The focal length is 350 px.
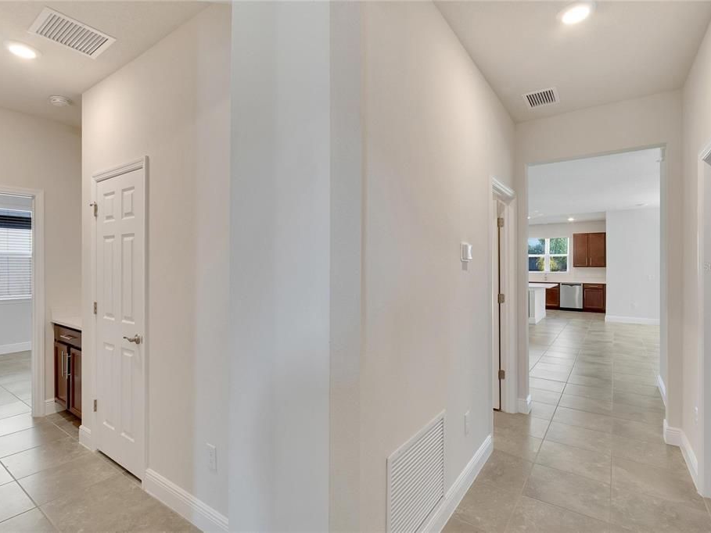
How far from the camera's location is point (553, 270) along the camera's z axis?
36.6 ft

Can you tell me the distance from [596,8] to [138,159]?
2864mm

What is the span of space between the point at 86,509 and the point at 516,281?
144 inches

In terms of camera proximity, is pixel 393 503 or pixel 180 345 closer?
pixel 393 503

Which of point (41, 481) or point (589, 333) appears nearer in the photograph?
point (41, 481)

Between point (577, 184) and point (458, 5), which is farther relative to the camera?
point (577, 184)

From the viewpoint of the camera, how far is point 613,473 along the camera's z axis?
244 cm

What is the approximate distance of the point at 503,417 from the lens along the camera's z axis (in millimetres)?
3334

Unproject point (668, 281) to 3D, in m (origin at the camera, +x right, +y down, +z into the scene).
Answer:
(2.42, 0.12, 2.79)

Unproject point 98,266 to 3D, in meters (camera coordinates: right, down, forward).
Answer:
(-1.95, 0.00, 2.61)

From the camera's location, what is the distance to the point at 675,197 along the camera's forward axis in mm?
2763

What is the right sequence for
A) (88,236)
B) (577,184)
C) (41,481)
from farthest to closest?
(577,184) → (88,236) → (41,481)

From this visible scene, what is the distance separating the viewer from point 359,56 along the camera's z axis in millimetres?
1237

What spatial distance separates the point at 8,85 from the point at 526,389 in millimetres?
5222

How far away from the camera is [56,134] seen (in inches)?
137

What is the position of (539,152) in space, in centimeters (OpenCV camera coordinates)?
(173, -107, 336)

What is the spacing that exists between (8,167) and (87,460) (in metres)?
2.71

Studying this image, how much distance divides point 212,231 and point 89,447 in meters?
2.23

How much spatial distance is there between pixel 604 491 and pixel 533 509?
1.83 ft

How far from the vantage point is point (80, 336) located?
2959 mm

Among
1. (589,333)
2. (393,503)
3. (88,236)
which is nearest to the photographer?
(393,503)

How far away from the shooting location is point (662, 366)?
388 centimetres

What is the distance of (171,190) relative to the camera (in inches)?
82.1
